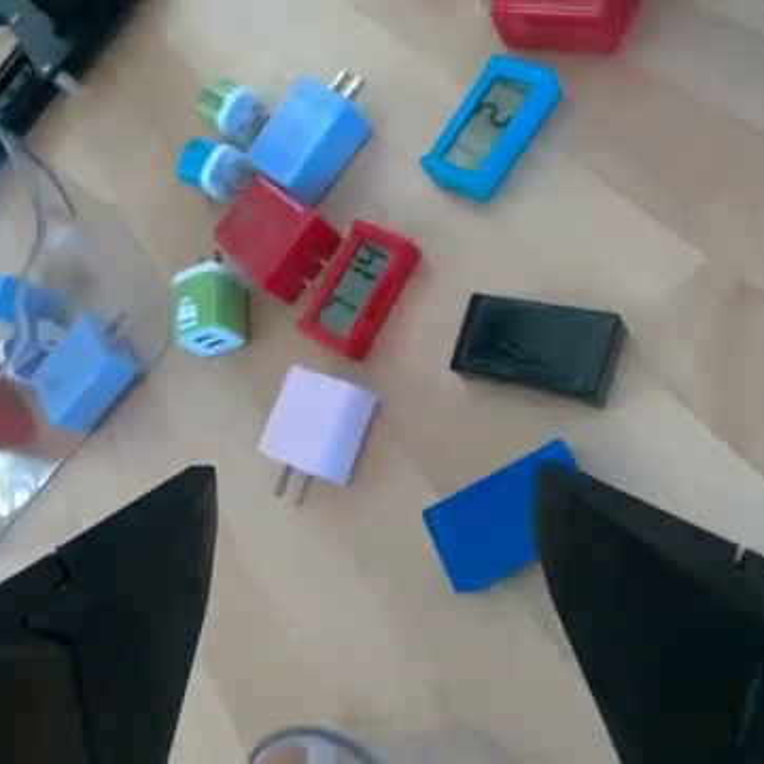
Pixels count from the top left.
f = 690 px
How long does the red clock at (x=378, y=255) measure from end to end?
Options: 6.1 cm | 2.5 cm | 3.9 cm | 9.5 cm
6.1 cm
